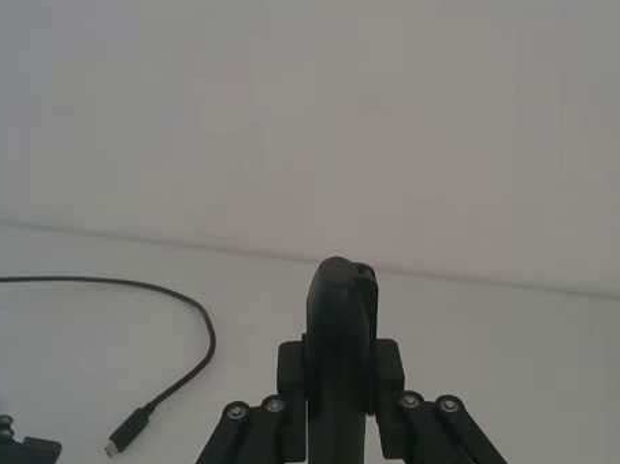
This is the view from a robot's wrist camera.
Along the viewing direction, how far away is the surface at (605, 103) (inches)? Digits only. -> 18.2
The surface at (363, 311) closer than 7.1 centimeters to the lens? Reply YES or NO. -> NO
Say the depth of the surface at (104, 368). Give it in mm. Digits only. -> 384
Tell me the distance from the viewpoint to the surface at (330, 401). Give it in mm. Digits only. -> 155
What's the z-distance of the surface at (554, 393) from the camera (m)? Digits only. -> 0.369
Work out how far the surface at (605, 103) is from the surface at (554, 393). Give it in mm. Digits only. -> 257
